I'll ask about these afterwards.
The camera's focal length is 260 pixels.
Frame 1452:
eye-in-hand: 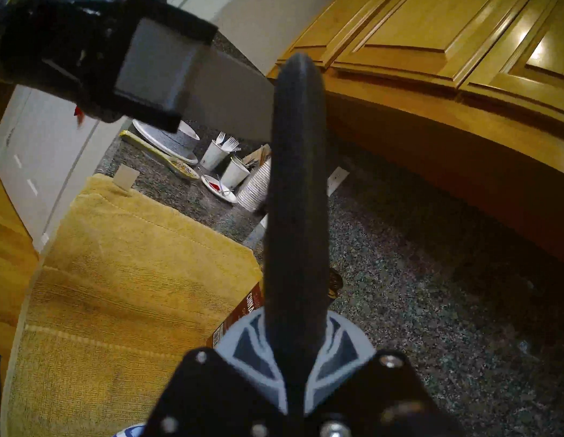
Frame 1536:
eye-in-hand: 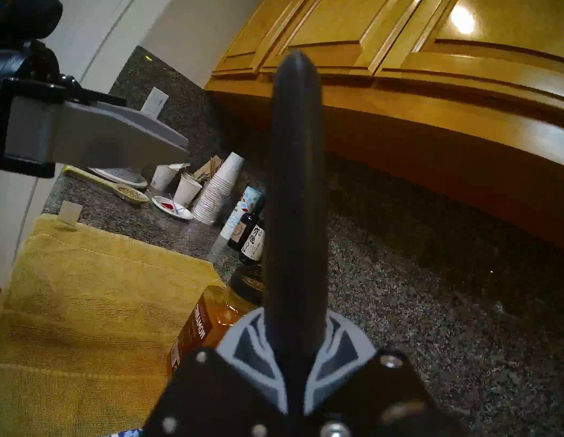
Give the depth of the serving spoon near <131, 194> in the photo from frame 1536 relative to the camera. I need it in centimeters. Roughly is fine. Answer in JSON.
{"result_cm": 78}

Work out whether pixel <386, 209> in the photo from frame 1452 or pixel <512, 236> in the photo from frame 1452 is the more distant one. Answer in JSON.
{"result": "pixel <386, 209> in the photo from frame 1452"}

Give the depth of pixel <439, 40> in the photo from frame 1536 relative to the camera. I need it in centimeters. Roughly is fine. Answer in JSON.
{"result_cm": 35}

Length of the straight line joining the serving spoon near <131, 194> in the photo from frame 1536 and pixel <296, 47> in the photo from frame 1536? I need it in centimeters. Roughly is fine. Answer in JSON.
{"result_cm": 63}

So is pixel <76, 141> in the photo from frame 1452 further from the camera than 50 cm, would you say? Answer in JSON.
{"result": true}

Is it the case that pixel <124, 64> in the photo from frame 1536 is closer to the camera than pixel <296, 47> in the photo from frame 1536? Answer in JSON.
{"result": false}

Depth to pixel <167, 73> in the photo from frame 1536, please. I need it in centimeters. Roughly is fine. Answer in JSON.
{"result_cm": 101}

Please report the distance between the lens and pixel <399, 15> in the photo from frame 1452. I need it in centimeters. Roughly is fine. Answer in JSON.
{"result_cm": 59}

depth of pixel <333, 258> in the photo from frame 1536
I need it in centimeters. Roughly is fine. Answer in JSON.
{"result_cm": 71}

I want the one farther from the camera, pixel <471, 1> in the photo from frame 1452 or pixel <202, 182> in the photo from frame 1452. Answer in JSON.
{"result": "pixel <202, 182> in the photo from frame 1452"}

